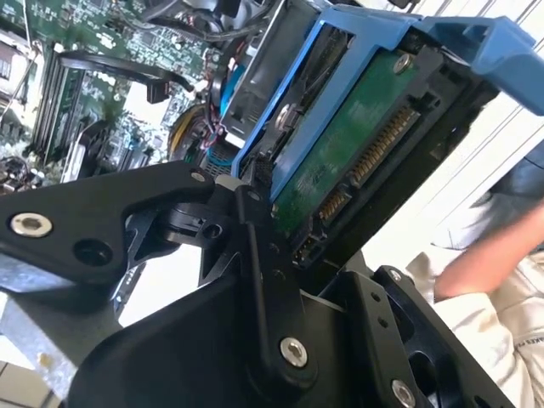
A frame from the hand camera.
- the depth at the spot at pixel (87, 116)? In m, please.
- 0.402 meters
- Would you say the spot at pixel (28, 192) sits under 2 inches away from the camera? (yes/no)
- No
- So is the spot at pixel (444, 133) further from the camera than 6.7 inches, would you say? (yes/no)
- No
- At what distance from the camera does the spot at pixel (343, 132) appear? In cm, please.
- 11.1 centimeters
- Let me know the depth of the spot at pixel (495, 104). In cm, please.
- 40.3 centimeters
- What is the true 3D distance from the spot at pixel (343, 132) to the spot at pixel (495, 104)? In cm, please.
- 39.4 centimeters
